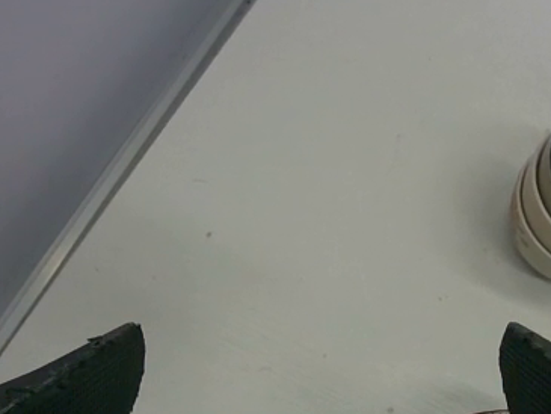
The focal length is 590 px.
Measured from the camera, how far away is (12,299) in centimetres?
47.0

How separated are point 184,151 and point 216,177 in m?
0.036

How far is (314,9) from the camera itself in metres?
0.580

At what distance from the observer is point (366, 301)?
44.4 centimetres

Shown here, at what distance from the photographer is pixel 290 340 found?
430mm

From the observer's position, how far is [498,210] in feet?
1.579

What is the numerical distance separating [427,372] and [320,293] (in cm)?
10.0

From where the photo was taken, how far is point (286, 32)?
1.858ft

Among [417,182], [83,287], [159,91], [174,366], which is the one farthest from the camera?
[159,91]

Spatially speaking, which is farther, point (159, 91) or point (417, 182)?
point (159, 91)

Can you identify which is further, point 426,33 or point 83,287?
point 426,33

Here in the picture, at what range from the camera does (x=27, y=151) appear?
444mm

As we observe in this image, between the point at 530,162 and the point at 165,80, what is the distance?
32.2 cm

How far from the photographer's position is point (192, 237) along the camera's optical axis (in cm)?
46.9

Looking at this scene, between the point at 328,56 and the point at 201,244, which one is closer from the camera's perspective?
the point at 201,244

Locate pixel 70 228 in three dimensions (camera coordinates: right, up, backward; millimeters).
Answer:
(-159, -18, -480)

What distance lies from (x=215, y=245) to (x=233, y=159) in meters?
0.079

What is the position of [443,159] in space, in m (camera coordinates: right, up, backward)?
(0.145, 0.041, -0.504)

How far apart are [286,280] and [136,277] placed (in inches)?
4.40

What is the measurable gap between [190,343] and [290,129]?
20.1 cm

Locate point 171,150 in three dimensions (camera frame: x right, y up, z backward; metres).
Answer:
(-0.084, 0.045, -0.506)

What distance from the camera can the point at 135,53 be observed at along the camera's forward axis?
515 millimetres

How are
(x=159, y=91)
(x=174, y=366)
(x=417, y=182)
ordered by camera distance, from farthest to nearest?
(x=159, y=91) > (x=417, y=182) > (x=174, y=366)
